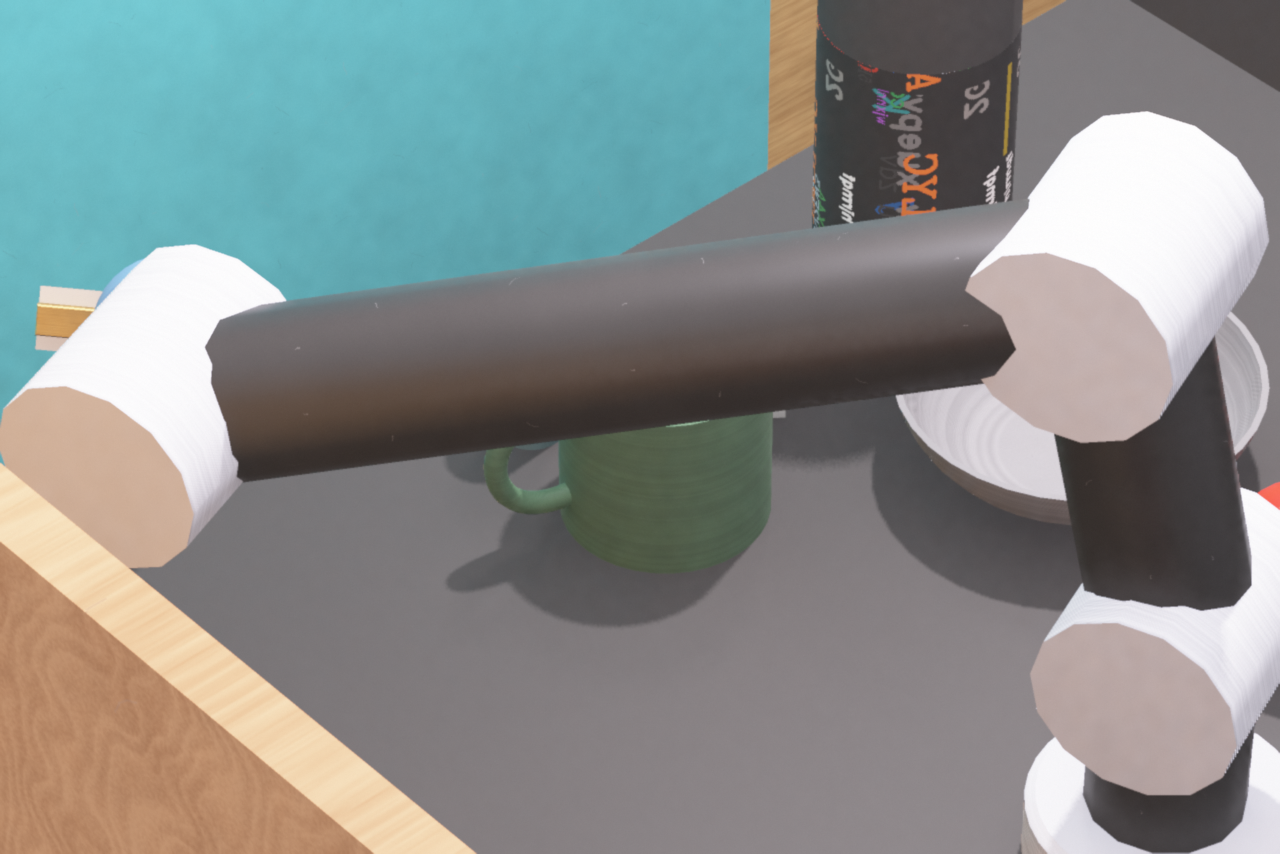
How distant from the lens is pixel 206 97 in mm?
2468

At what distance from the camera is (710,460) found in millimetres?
2144

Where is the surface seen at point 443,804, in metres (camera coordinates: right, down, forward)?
(-0.079, 0.151, 2.078)

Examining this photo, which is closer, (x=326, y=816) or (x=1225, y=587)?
(x=326, y=816)

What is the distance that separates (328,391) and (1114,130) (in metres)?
0.301

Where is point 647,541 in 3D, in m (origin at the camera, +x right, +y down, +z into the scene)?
(0.003, 0.048, 2.169)

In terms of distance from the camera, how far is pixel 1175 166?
1.864m

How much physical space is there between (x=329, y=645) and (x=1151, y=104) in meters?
0.519

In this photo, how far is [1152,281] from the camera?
1827 millimetres

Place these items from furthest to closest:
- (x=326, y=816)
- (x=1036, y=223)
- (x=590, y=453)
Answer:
(x=590, y=453), (x=1036, y=223), (x=326, y=816)

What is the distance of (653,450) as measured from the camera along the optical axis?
7.005 ft

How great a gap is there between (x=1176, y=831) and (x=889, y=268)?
28.0 cm

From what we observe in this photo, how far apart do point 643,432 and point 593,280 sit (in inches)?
9.97

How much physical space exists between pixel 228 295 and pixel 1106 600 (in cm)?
34.6

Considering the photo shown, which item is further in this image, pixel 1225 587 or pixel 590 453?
pixel 590 453

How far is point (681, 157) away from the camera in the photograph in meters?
2.752

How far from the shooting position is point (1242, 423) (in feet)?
7.239

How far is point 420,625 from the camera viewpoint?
2157 mm

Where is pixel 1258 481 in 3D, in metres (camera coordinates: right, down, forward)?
(0.266, 0.023, 2.223)

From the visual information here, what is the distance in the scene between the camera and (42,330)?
6.796 ft

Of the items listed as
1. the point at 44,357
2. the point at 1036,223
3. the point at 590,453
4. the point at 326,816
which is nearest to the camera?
the point at 326,816

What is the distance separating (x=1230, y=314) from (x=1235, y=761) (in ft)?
1.005

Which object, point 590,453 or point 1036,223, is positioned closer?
point 1036,223
